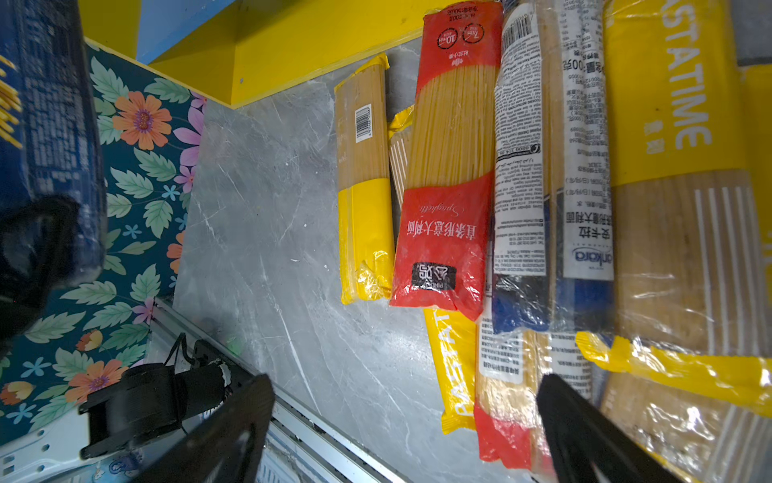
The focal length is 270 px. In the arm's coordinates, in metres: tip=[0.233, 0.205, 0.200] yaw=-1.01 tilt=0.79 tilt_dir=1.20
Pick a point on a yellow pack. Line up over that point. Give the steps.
Yellow pack: at (451, 329)
Going straight down, the gripper lands at: (491, 325)
Error right in the image: about -0.041 m
Error up in the image: about -0.011 m
Image right, in the arm's axes = (cos(yaw), sin(yaw)) = (cos(-1.01), sin(-1.01)) = (0.532, -0.847)
Image up, in the arm's axes = (-sin(yaw), cos(yaw)) = (0.847, 0.532)
Move = error right * image right + error up * image up = -0.041 * (0.532, -0.847) + (-0.011) * (0.847, 0.532) = (-0.031, 0.029) m
Goal = tip + move = (0.233, 0.205) + (-0.031, 0.029) = (0.202, 0.234) m
Distance to move = sqrt((-0.031)^2 + 0.029^2) = 0.042 m
Lined up before moving (within 0.02 m)? 0.042 >= 0.02, so no
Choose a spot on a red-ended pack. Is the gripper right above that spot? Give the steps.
Red-ended pack: at (448, 183)
Going straight down, the gripper lands at: (491, 325)
Error right in the image: about -0.030 m
Error up in the image: about 0.110 m
Image right, in the arm's axes = (cos(yaw), sin(yaw)) = (cos(-1.01), sin(-1.01)) = (0.532, -0.847)
Image up, in the arm's axes = (-sin(yaw), cos(yaw)) = (0.847, 0.532)
Move = error right * image right + error up * image up = -0.030 * (0.532, -0.847) + 0.110 * (0.847, 0.532) = (0.077, 0.084) m
Goal = tip + move = (0.233, 0.205) + (0.077, 0.084) = (0.310, 0.289) m
Distance to move = sqrt(0.077^2 + 0.084^2) = 0.114 m
Lined up (within 0.02 m)? 0.114 >= 0.02, so no
